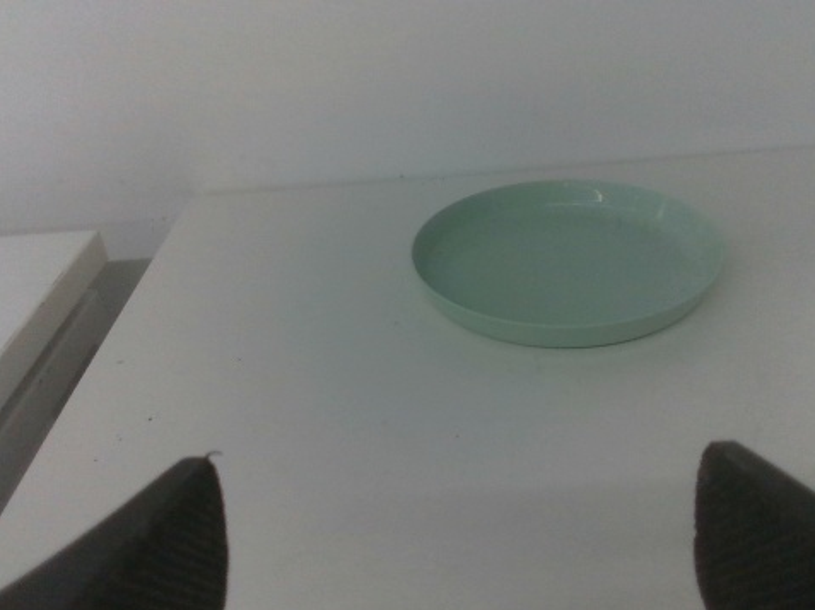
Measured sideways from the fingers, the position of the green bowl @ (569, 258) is 8.0 cm to the right.
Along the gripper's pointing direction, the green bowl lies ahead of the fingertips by 36.0 cm.
